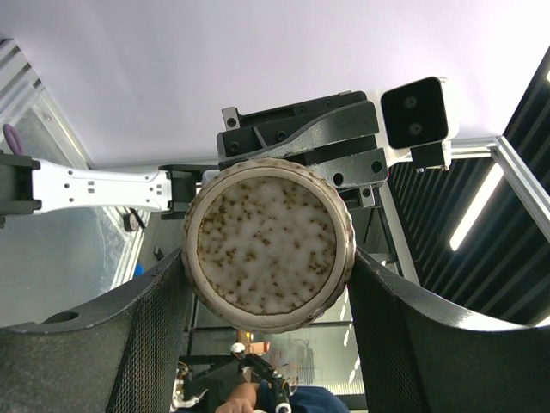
Between the point at <403, 262> and the point at <388, 66>, the object deeper in the scene is the point at <403, 262>.
A string stretched from the point at <388, 66> to the point at <30, 301> would measure 74.4 cm.
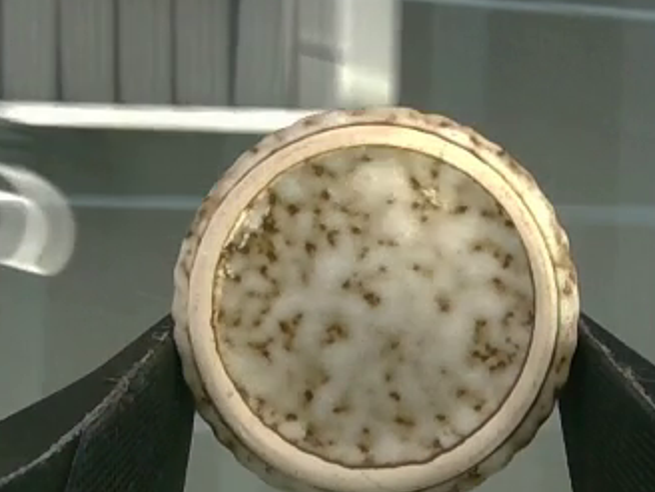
A string stretched from the point at <562, 59> to the point at <62, 153> would measure 24.9 cm.
